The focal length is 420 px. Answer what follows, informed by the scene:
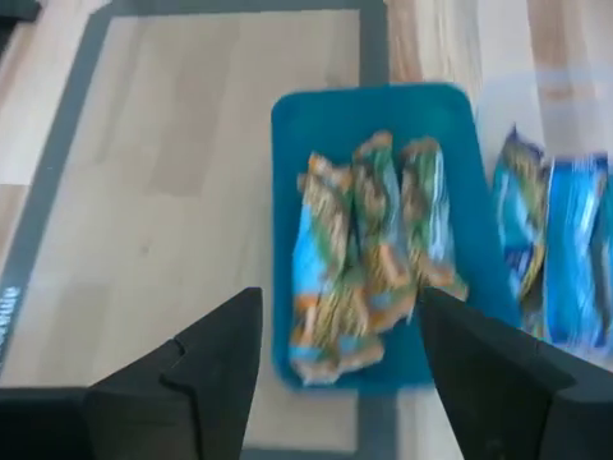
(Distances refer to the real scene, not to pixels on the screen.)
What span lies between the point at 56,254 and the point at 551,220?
1.174 ft

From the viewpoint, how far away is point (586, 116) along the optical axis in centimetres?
33.4

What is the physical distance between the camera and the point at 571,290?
250 millimetres

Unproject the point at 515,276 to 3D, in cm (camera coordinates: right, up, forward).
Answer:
(12.9, -2.9, 25.6)

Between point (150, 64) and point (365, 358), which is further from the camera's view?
point (150, 64)

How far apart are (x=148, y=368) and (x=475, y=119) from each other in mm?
336

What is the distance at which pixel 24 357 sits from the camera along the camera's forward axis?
0.936ft

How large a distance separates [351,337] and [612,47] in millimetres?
343

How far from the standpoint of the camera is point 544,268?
259 mm

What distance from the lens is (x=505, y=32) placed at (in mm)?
373

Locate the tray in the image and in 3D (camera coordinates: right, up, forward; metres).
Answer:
(290, 152), at (-0.011, 0.052, 0.280)

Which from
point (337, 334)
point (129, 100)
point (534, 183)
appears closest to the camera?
point (337, 334)

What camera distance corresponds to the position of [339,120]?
0.295m

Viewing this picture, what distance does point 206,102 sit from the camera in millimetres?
368

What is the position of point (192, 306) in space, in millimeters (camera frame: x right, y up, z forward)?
(-81, -54, 295)

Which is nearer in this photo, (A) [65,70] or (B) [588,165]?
(B) [588,165]

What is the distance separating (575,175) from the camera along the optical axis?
0.938 ft

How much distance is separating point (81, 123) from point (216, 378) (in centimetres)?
37.6
